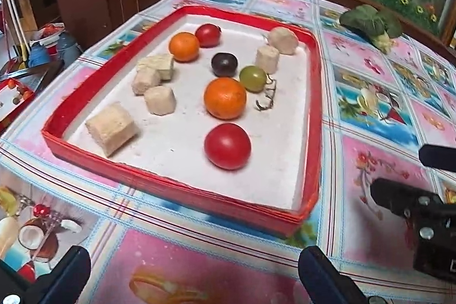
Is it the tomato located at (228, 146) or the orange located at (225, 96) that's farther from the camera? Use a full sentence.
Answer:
Of the tomato located at (228, 146) and the orange located at (225, 96), the more remote from the camera is the orange.
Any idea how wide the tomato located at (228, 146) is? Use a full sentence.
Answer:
A grasp on the tomato located at (228, 146) requires a jaw opening of about 0.031 meters.
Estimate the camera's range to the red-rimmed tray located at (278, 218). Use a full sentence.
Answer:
The depth at the red-rimmed tray located at (278, 218) is 0.131 meters.
